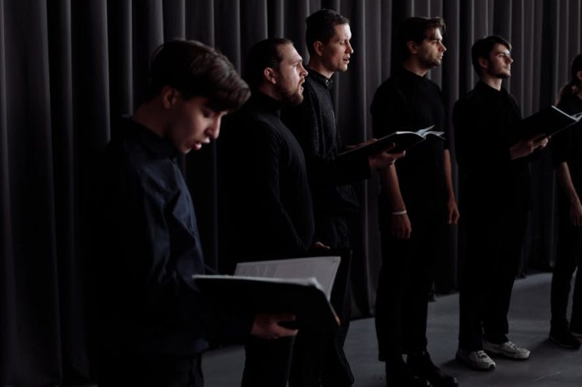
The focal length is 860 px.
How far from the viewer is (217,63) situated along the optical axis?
161 cm

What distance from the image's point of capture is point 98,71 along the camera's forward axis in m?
3.34

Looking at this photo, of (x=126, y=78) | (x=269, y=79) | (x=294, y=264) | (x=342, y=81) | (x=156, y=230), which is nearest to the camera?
(x=156, y=230)

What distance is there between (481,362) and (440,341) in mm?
484

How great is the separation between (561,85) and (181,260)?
4656mm

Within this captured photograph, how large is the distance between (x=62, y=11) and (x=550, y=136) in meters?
2.11

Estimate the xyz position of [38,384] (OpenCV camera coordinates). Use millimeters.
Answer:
(-937, 707, 3277)

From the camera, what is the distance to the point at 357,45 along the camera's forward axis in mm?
4376

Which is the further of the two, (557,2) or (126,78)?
(557,2)

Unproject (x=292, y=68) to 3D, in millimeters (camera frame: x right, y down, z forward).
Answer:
(4, -364, 2511)

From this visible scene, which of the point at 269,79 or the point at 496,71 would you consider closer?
the point at 269,79

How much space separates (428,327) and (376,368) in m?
0.74

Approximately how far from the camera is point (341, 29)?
294 centimetres

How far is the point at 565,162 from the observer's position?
390 centimetres

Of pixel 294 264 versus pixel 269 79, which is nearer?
pixel 294 264

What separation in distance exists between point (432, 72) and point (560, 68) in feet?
4.43

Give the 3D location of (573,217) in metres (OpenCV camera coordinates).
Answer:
(1.27, 0.11, 3.85)

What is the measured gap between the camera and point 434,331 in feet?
13.6

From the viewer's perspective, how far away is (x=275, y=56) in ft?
8.19

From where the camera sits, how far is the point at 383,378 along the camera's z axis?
343 cm

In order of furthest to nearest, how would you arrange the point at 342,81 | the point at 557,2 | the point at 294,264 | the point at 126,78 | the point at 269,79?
the point at 557,2
the point at 342,81
the point at 126,78
the point at 269,79
the point at 294,264

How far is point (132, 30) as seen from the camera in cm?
351

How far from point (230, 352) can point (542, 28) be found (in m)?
3.11
